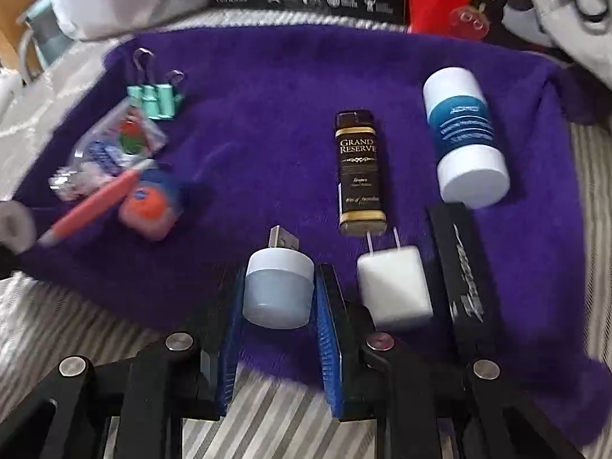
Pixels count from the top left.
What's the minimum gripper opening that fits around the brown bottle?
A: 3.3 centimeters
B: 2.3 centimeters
B: 2.3 centimeters
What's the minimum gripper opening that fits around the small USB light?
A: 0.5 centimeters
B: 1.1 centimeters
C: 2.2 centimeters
C: 2.2 centimeters
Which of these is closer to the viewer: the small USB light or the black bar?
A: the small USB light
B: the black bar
A: the small USB light
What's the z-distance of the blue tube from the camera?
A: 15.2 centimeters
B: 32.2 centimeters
A: 15.2 centimeters
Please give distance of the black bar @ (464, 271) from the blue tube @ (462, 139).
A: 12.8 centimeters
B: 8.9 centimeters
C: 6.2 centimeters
C: 6.2 centimeters
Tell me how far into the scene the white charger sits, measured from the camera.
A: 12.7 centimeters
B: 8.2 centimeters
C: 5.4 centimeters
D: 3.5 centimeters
A: 12.7 centimeters
